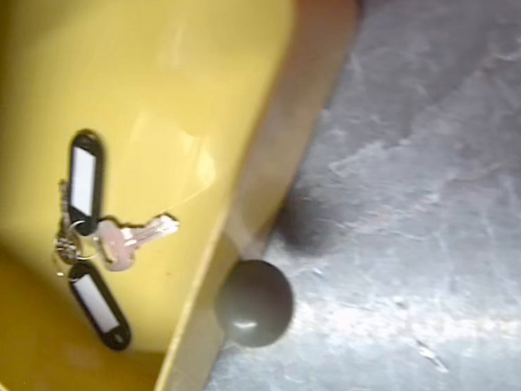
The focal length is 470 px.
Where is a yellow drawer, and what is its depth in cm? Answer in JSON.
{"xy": [110, 45], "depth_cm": 20.0}
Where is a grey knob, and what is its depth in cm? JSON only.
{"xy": [251, 303], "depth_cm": 15.4}
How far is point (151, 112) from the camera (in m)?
0.20
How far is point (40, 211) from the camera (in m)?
0.25
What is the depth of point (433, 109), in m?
0.15
